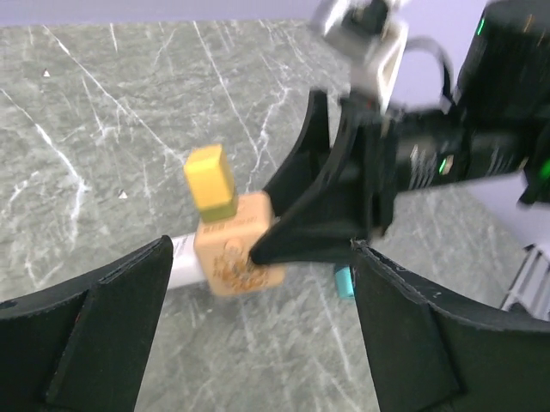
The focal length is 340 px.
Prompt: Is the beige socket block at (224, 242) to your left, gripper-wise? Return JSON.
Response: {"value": true}

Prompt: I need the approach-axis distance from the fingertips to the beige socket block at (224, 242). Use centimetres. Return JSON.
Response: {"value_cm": 4.5}

